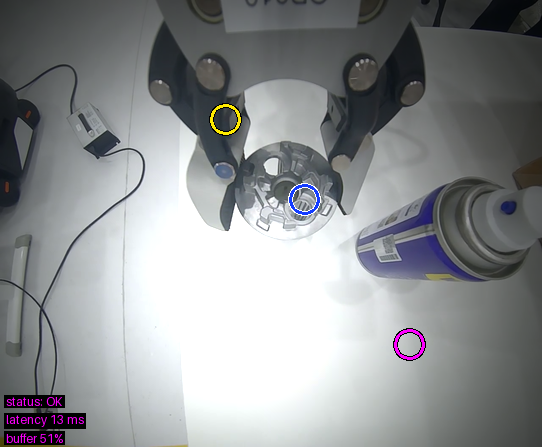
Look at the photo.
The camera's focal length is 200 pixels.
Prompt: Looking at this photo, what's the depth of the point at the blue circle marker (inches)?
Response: 4.2 in

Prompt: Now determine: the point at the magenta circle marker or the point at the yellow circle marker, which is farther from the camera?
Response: The point at the magenta circle marker

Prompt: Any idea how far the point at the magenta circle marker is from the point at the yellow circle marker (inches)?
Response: 7.6 in

